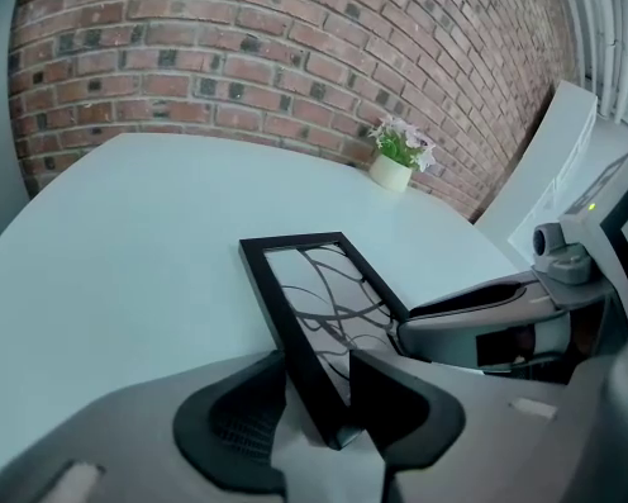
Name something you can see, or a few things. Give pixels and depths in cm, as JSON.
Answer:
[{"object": "table", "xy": [350, 208], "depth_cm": 31.0}]

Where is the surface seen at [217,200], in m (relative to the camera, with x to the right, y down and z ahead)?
(-0.112, -0.059, 0.204)

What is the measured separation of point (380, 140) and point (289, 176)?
1.076 ft

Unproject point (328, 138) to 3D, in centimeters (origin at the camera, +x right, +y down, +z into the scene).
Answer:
(4.2, -32.4, 50.6)

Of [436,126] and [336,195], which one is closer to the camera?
[336,195]

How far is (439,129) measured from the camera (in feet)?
1.906

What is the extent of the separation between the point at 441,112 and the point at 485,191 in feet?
2.681

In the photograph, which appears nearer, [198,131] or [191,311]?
[191,311]

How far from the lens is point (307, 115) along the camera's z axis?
0.442m

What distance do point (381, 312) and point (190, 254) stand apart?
0.537 feet

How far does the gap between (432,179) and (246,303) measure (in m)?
0.928

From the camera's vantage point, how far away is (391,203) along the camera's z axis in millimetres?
423

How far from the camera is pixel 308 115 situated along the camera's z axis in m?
0.444

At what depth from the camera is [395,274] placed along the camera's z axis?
0.214 metres

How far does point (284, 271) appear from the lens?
15.2 centimetres

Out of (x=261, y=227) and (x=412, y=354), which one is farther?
(x=261, y=227)

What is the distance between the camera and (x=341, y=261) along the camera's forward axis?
0.178m

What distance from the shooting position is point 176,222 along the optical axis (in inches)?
6.22
